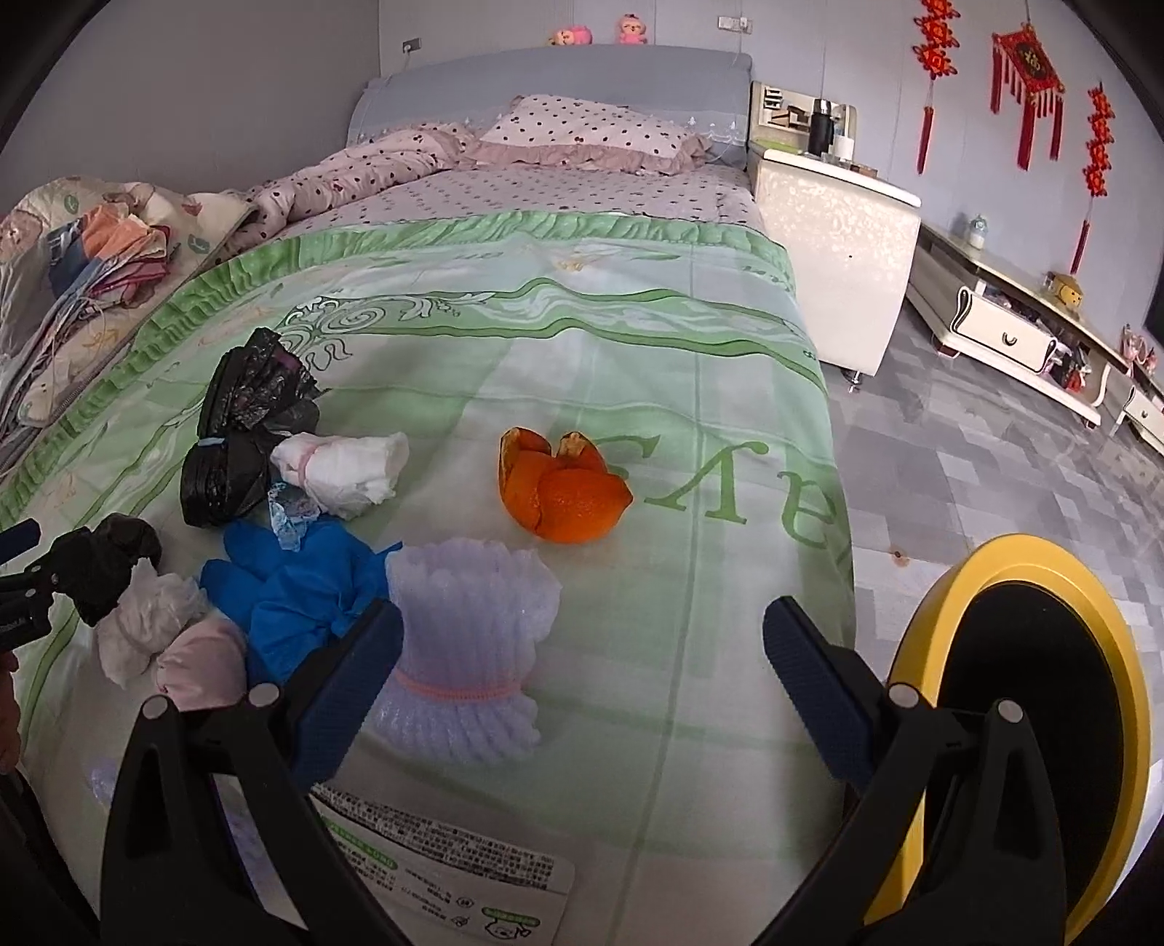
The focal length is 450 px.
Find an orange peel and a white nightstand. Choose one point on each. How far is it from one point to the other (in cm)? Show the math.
Orange peel: pixel (564, 497), depth ≈ 17.6 cm
White nightstand: pixel (846, 228), depth ≈ 85.9 cm
Difference in the image plane ≈ 91.4 cm
Depth difference = 85.9 - 17.6 = 68.3 cm
Distance = √(difference in the image plane² + depth difference²) = √(91.4² + 68.3²) = 114.1 cm
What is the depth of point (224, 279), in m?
0.518
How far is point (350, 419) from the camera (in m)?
0.277
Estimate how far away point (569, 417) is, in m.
0.262
